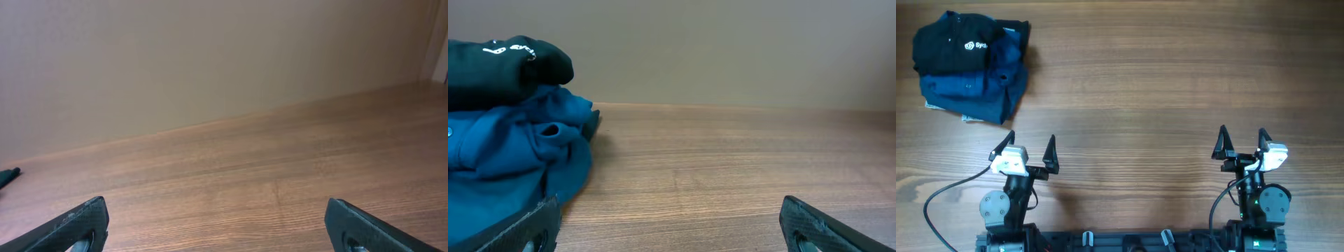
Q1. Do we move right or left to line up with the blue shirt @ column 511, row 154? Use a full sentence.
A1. With the gripper as reference, the blue shirt @ column 511, row 154 sits to the left.

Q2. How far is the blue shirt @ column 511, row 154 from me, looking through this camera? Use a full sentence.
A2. The picture puts the blue shirt @ column 511, row 154 at a depth of 24.4 centimetres.

